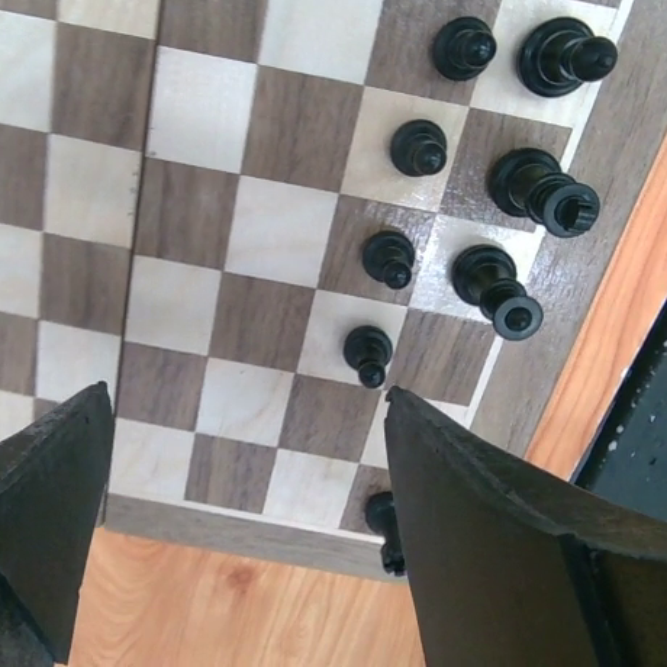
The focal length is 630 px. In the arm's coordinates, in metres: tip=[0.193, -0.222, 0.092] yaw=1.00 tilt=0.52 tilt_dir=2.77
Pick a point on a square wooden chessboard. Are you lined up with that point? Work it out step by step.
Square wooden chessboard: pixel (74, 184)
Where the gripper would land: (269, 313)
Offset right in the picture ≈ -0.060 m
Offset up in the picture ≈ 0.039 m
Picture right, in the arm's axes = (cos(yaw), sin(yaw)) = (cos(1.00), sin(1.00)) = (0.540, 0.841)
Picture up, in the arm's axes = (-sin(yaw), cos(yaw)) = (-0.841, 0.540)
Move = offset right × picture right + offset up × picture up = -0.060 × (0.540, 0.841) + 0.039 × (-0.841, 0.540) = (-0.065, -0.029) m
New position = tip + move = (0.193, -0.222) + (-0.065, -0.029) = (0.128, -0.251) m
Distance to move = √((-0.065)² + (-0.029)²) = 0.071 m
Lined up (within 0.02 m)? 0.071 ≥ 0.02, so no
